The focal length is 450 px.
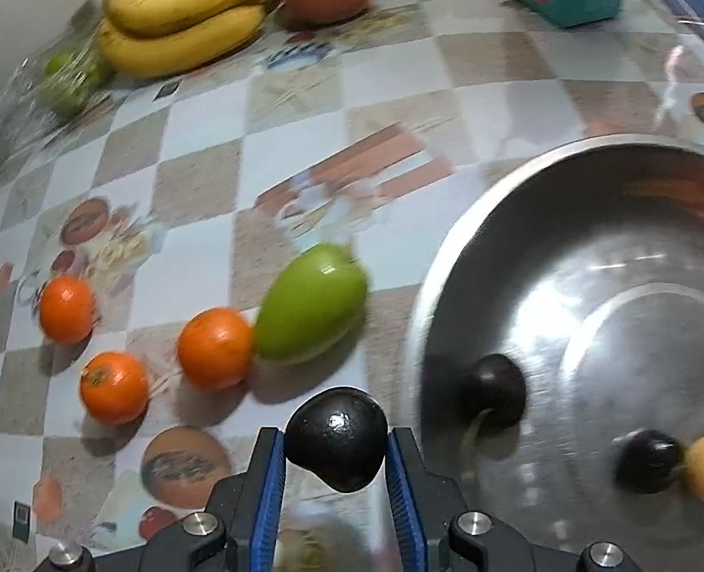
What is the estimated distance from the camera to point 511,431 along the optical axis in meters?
0.160

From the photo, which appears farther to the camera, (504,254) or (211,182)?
(211,182)

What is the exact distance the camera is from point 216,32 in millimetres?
308

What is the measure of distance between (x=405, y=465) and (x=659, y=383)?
131mm

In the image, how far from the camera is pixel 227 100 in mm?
294

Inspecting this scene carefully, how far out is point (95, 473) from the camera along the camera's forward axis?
0.638 ft

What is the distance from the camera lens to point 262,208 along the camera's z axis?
0.240 meters

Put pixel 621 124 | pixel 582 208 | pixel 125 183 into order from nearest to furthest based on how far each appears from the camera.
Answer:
1. pixel 582 208
2. pixel 621 124
3. pixel 125 183

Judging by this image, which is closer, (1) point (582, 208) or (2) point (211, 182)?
(1) point (582, 208)

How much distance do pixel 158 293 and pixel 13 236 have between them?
0.697ft

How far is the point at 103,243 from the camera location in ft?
0.875

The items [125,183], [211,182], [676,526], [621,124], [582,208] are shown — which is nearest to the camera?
[676,526]

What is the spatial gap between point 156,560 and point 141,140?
0.320 metres

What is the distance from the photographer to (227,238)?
0.237 m

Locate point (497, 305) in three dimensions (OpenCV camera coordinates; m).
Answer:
(0.060, 0.007, 0.177)

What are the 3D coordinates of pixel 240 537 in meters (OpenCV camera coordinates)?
(-0.020, 0.045, 0.069)

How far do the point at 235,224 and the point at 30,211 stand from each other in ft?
0.774

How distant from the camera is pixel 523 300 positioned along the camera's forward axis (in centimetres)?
18.0

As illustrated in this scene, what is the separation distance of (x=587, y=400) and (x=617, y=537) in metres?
0.058

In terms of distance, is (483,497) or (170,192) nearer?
(483,497)

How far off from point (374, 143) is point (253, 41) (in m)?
0.185

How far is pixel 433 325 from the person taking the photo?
0.510ft

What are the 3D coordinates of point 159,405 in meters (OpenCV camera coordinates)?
(-0.097, 0.059, 0.203)
